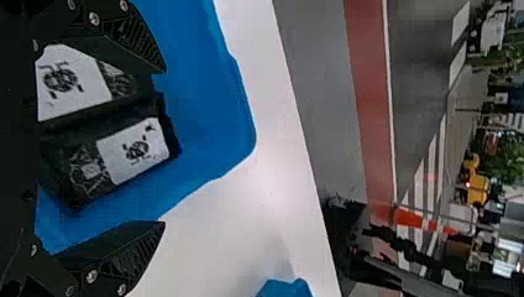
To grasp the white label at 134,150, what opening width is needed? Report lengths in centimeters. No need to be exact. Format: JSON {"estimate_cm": 6}
